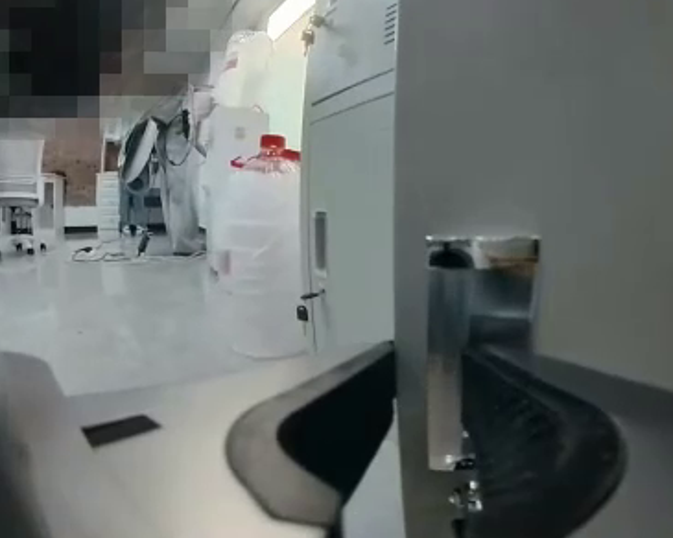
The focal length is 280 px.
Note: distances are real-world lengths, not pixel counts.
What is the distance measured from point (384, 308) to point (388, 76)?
0.293m

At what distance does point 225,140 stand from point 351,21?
1.191 m

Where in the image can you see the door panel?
[572,157]

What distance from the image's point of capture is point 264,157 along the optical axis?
2.108 feet

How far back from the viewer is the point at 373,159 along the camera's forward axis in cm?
32.8

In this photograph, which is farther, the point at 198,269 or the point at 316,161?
the point at 198,269

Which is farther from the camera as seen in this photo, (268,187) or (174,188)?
(174,188)

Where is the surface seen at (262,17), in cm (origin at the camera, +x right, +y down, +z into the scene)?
(-107.8, -277.2, 252.8)

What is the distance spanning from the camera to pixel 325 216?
0.434m

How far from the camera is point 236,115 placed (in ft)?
4.336

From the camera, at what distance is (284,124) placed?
2177 millimetres

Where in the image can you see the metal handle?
[460,288]

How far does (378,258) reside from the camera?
351 mm

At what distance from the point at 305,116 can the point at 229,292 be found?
0.416 m

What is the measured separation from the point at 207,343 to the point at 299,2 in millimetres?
2813

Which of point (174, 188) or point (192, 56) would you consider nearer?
point (174, 188)

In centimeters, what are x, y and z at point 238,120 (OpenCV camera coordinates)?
(-53.5, -71.8, 133.0)

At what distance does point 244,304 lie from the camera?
25.57 inches

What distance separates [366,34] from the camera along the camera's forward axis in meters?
0.303
